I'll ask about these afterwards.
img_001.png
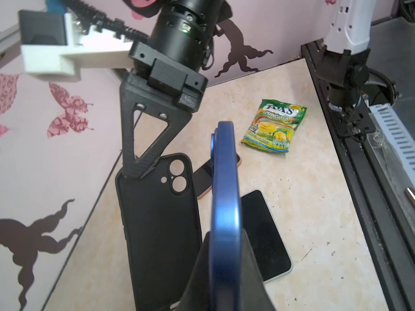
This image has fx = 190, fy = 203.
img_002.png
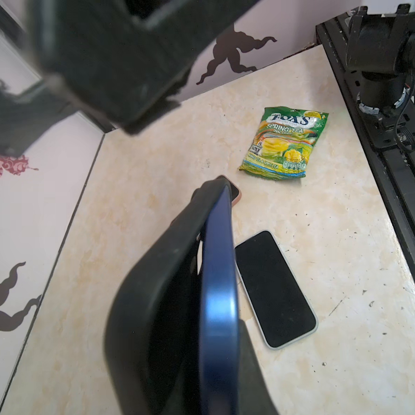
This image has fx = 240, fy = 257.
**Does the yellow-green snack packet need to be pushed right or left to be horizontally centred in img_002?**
left

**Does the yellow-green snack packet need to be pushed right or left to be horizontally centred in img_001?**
left

